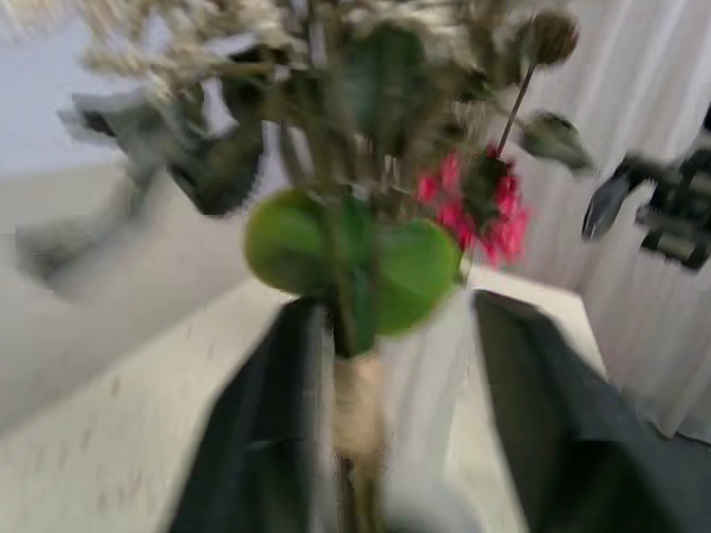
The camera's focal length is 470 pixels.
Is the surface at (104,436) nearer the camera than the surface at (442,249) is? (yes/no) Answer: no
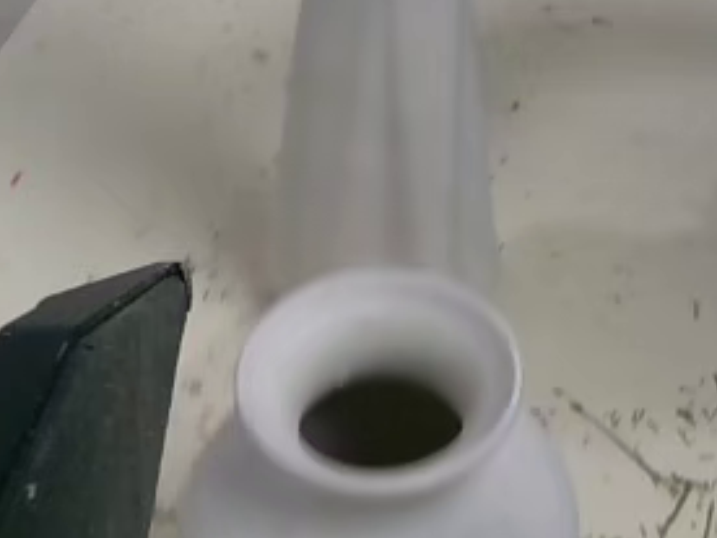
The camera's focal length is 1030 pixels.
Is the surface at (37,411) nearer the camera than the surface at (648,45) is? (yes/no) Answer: yes
